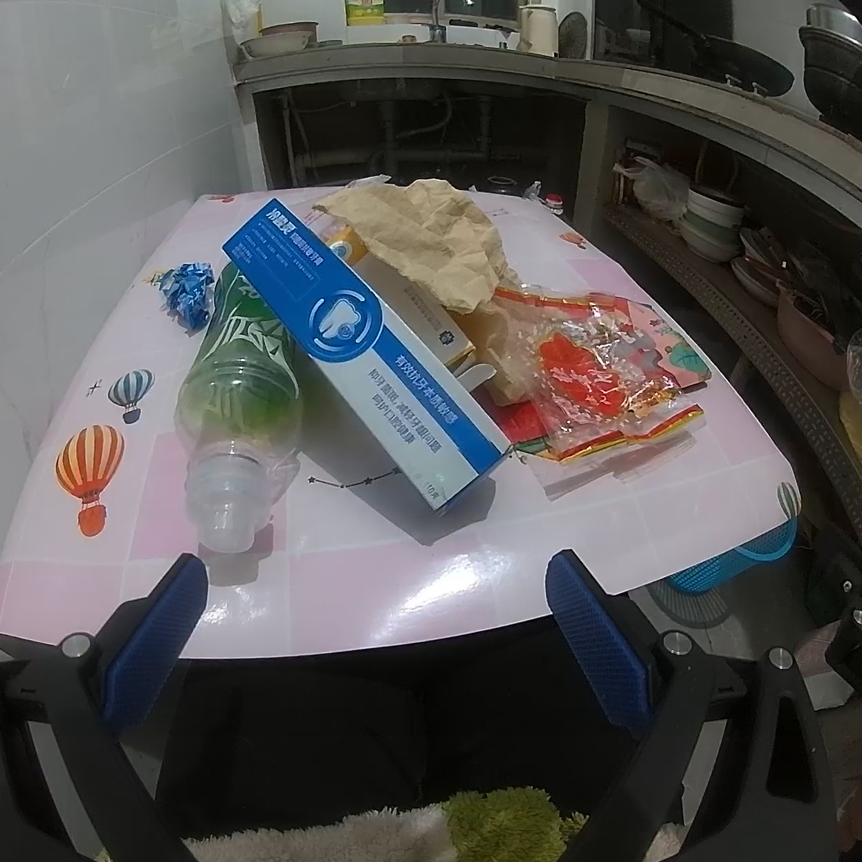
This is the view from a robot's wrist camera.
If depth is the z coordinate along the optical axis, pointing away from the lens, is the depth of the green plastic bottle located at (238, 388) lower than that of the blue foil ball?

yes

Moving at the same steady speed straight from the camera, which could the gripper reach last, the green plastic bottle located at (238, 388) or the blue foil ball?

the blue foil ball

